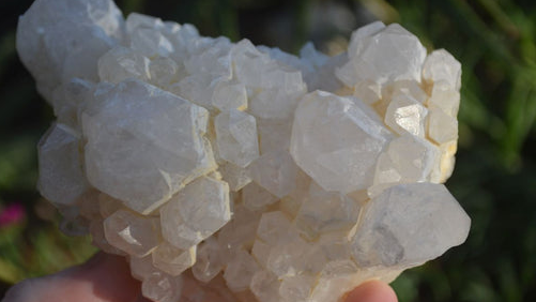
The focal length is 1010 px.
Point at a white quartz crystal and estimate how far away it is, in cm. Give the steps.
Location: (245, 159)
Edges: (40, 91), (466, 220)
Size in the image = √((466 - 40)² + (220 - 91)²) = 445 px
True size ≈ 11.2 cm
Distance from the camera = focal length × true size / size in the image = 1010 × 11.2 / 445 = 25.4 cm
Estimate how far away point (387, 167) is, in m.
0.244
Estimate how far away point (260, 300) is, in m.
0.259
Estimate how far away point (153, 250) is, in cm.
25.2
